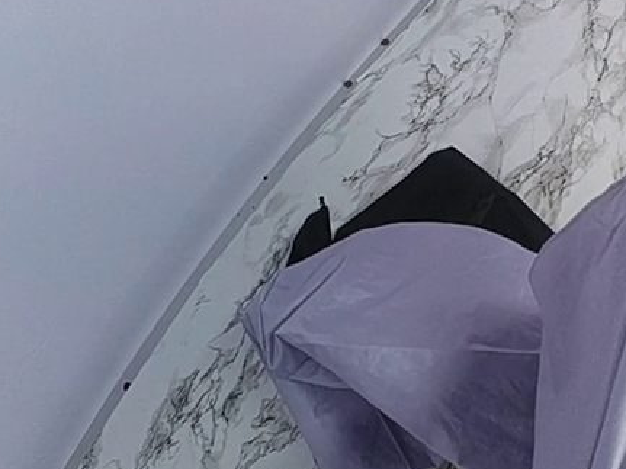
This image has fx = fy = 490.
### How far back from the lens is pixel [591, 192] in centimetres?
~29.6 cm

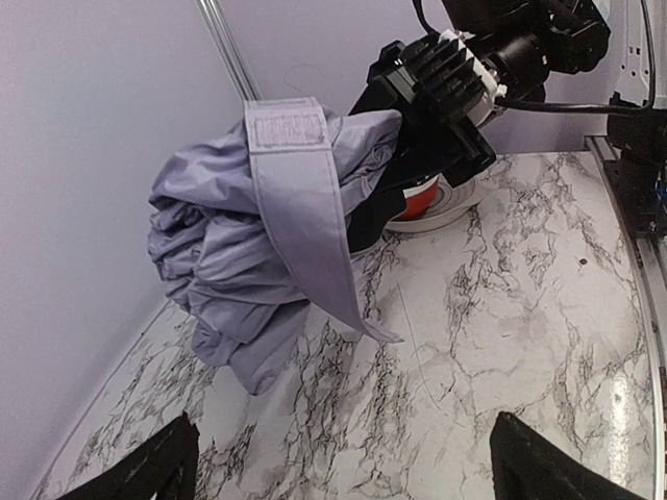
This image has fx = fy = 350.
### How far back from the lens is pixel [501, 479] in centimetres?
~8.0 cm

